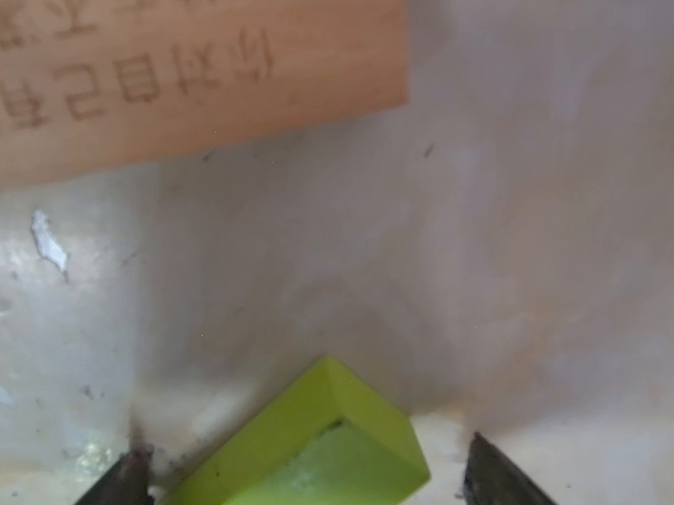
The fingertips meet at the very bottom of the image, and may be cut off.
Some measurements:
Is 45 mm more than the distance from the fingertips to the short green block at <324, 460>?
yes

